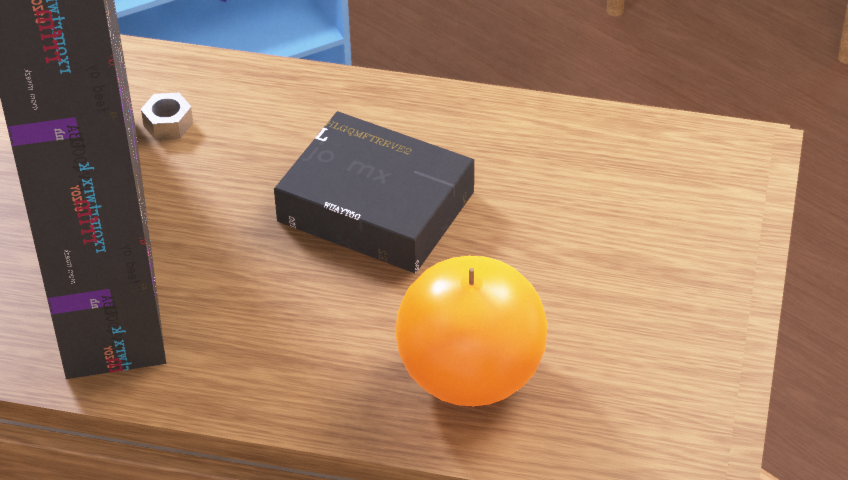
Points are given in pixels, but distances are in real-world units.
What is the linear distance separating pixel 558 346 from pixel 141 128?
0.295m

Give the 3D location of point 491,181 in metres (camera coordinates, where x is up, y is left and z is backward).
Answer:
(0.034, -0.039, -1.118)

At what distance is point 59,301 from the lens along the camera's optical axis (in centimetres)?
97.7

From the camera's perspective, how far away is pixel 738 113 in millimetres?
3001

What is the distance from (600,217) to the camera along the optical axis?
1.097m

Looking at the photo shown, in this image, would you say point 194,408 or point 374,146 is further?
point 374,146

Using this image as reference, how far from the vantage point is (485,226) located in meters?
1.093

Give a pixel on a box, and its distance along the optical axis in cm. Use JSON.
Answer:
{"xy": [375, 191], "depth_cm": 107.5}

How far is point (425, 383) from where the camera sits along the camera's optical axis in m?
0.976

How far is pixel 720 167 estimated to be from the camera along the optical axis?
1123mm

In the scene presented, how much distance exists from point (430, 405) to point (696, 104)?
2077 millimetres

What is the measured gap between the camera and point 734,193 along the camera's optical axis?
3.636ft

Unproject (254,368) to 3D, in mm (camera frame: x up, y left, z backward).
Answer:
(-68, 89, -1024)

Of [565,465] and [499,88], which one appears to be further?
[499,88]

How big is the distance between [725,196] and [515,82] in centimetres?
196.5

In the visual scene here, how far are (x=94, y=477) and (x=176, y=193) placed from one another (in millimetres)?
180

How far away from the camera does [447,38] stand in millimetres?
3135

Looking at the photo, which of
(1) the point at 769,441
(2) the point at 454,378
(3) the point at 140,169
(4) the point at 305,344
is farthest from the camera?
(1) the point at 769,441
